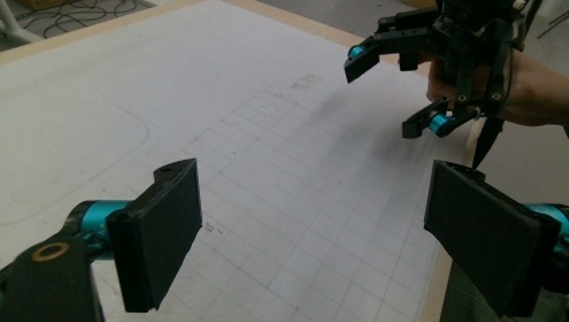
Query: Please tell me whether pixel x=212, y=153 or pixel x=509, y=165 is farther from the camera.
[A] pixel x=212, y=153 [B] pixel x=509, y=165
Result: [B]
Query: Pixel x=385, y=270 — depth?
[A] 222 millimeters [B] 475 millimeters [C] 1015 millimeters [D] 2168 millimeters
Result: [A]
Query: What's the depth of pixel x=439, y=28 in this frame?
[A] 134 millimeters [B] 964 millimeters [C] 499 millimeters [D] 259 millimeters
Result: [D]
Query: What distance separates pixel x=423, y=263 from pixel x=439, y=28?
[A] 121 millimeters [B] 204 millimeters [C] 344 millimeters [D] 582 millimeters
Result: [B]
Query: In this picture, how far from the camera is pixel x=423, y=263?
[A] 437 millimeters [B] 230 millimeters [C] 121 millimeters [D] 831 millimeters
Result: [B]
